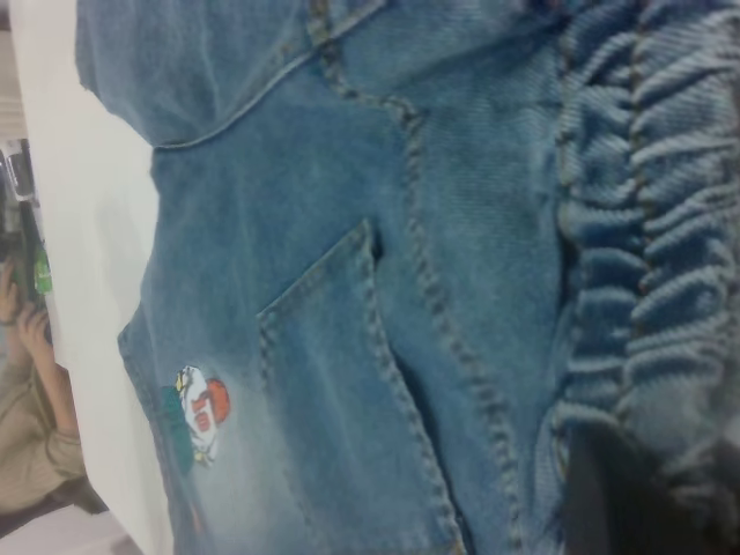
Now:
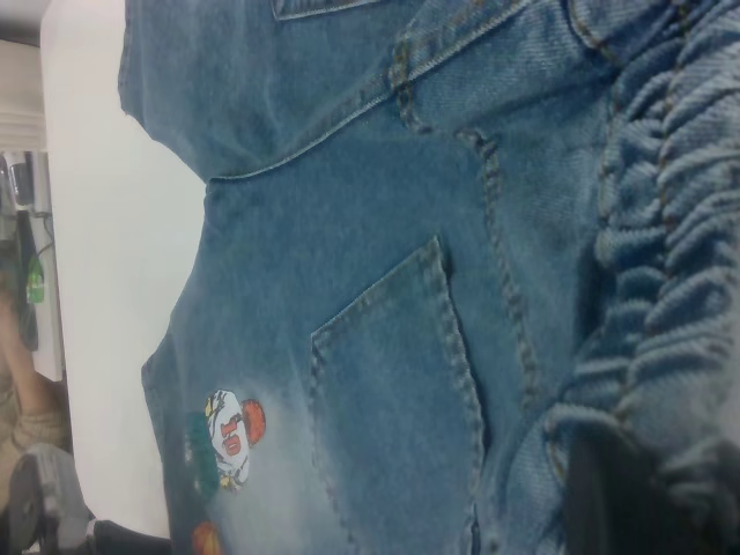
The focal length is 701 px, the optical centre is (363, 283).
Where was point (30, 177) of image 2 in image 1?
[28, 167]
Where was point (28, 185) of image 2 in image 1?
[27, 175]
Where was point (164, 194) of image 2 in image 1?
[130, 173]
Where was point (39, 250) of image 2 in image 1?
[43, 239]
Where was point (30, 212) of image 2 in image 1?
[31, 202]
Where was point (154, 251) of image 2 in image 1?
[126, 232]
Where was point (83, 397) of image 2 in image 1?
[82, 384]
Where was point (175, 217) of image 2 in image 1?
[141, 196]
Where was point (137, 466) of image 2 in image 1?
[133, 451]
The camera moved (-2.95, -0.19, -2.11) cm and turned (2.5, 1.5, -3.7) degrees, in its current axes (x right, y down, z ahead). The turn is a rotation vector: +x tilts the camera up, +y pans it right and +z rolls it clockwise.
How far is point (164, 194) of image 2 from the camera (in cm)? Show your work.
Match in image 1: (130, 173)
Lens distortion: small
Without the rotation = (130, 173) rotated by (-2.5, -1.5, 3.7) degrees = (118, 188)
Shift in x = 118 − 164 = -46 px
Pixels from centre = 118 − 363 = -245 px
Depth = (focal length × move right − pixels from centre × move ahead) / shift = (701 × (-2.95) − (-245) × (-2.11)) / (-46) = (-2067.95 − 516.95) / (-46) = -2584.9 / (-46) = 56.2 cm
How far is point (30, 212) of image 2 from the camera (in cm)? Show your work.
Match in image 1: (31, 202)
Lens distortion: small
Without the rotation = (31, 202) rotated by (-2.5, -1.5, 3.7) degrees = (15, 210)
Shift in x = 15 − 30 = -15 px
Pixels from centre = 15 − 363 = -348 px
Depth = (focal length × move right − pixels from centre × move ahead) / shift = (701 × (-2.95) − (-348) × (-2.11)) / (-15) = (-2067.95 − 734.28) / (-15) = -2802.23 / (-15) = 186.8 cm
